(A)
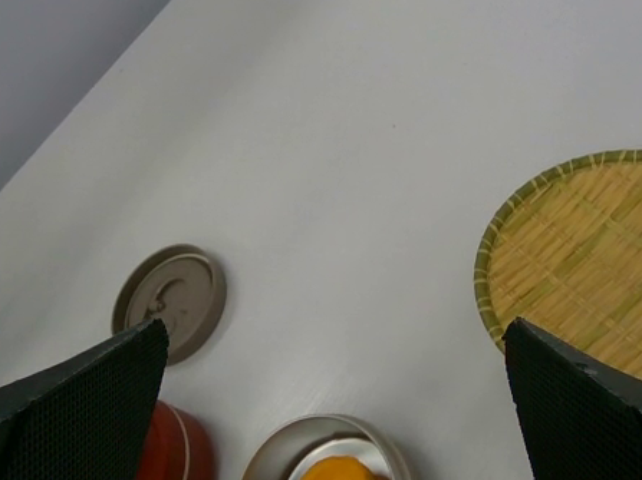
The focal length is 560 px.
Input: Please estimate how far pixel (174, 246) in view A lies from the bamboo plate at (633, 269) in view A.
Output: 39 cm.
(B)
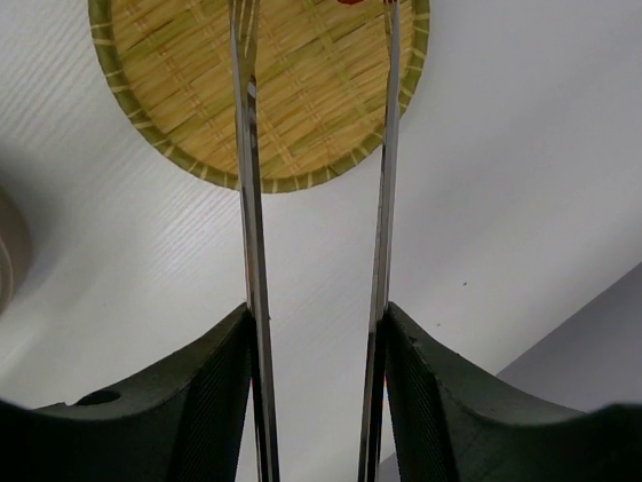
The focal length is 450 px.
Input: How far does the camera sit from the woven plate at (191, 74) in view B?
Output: 25 cm.
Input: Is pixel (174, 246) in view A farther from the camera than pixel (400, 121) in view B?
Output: Yes.
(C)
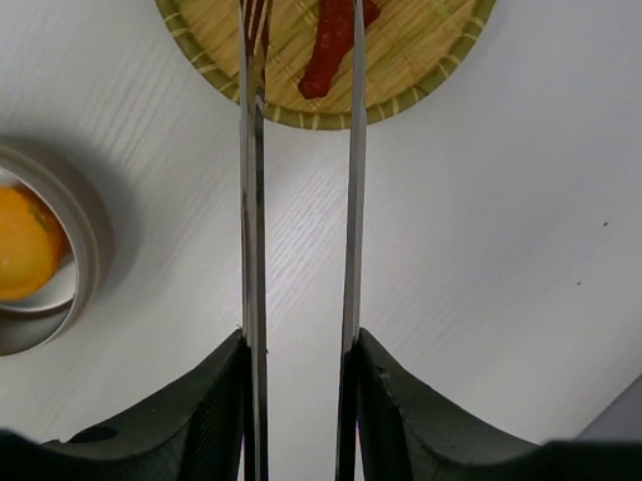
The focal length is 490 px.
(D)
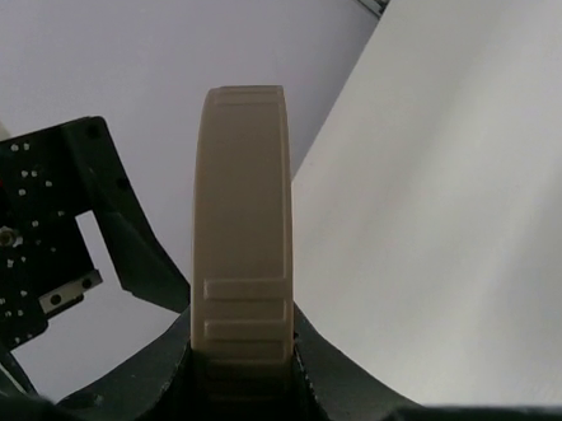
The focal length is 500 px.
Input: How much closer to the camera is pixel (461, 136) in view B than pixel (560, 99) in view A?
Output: 14 cm.
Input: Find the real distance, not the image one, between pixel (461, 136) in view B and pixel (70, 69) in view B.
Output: 24 cm.
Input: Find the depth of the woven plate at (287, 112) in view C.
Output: 26 cm.
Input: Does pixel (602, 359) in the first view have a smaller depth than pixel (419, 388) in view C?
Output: No.
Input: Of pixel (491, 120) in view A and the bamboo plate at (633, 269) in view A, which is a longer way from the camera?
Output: Pixel (491, 120) in view A.
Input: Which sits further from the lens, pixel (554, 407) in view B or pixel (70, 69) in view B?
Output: Pixel (70, 69) in view B.
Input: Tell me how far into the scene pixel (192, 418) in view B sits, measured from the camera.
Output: 8 cm.
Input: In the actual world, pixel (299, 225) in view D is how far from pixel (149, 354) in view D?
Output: 64 cm.
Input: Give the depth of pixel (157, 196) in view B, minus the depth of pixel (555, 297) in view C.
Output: -5 cm.
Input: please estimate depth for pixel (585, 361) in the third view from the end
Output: 41 cm.
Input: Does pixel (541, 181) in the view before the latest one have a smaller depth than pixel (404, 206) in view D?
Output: Yes.
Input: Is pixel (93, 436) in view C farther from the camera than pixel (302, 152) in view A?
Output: No.
